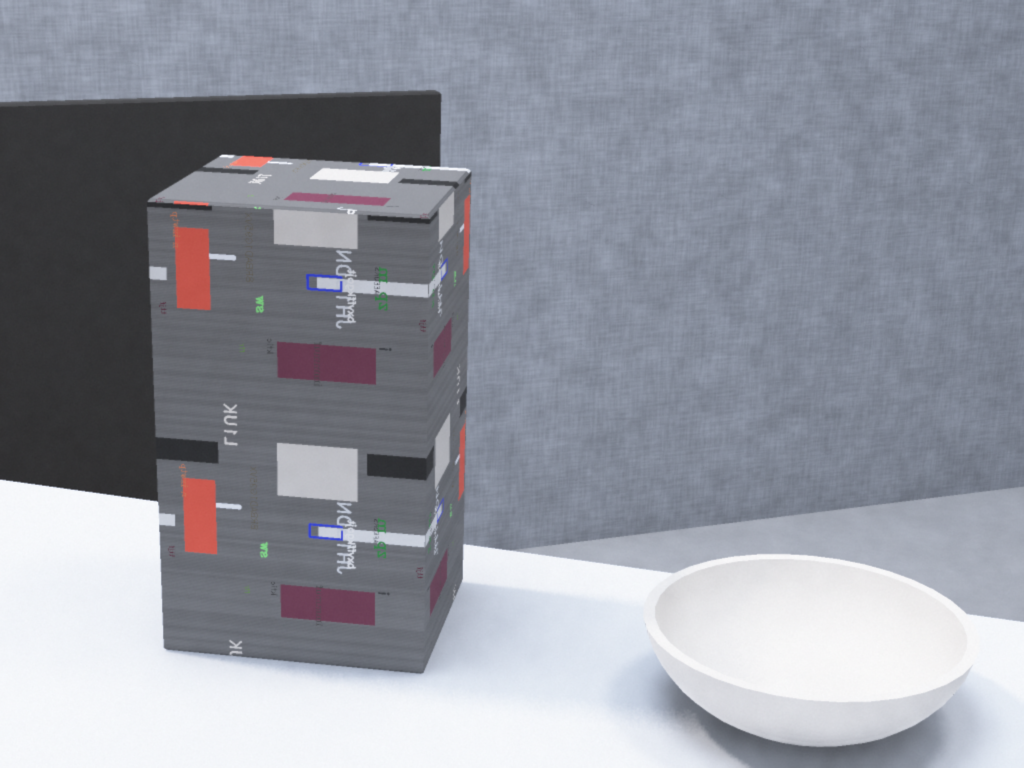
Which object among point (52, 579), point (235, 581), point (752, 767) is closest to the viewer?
point (752, 767)

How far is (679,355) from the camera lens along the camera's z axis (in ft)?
10.808

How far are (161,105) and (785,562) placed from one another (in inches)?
17.62

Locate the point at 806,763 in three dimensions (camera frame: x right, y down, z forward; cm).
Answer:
(7.2, 9.2, 42.7)

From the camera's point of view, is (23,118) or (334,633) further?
(23,118)

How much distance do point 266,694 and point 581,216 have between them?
8.914ft

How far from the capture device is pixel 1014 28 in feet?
10.944

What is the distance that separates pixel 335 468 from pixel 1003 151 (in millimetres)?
3162

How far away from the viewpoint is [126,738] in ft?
1.407

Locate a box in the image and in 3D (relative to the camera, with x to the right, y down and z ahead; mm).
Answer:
(310, 407), at (-51, 6, 446)

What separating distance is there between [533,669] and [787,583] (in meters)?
0.074

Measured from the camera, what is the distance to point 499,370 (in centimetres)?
317.1

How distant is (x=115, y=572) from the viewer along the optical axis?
520 millimetres

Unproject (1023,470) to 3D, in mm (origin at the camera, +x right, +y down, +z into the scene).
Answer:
(1069, 181, 3672)

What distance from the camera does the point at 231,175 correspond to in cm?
46.4

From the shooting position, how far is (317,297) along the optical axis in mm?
436

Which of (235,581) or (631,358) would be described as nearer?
(235,581)

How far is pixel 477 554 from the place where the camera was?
540 millimetres
